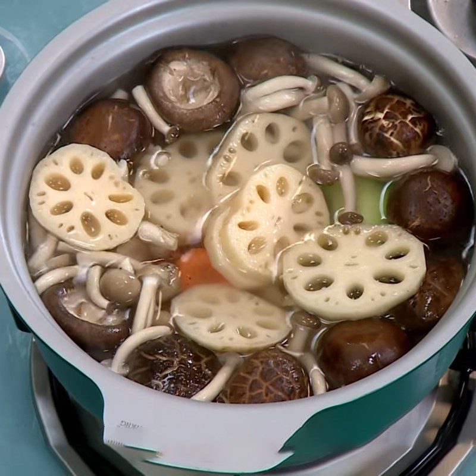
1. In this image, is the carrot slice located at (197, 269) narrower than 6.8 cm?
Yes.
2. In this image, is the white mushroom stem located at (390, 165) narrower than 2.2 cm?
Yes.
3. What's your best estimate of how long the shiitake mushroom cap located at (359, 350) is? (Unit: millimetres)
~44 mm.
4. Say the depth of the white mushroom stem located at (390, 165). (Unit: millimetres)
~582 mm.
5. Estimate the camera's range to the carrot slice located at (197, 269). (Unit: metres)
~0.571 m.
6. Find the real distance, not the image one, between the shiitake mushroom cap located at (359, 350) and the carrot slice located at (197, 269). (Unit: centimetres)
~10.1 cm.
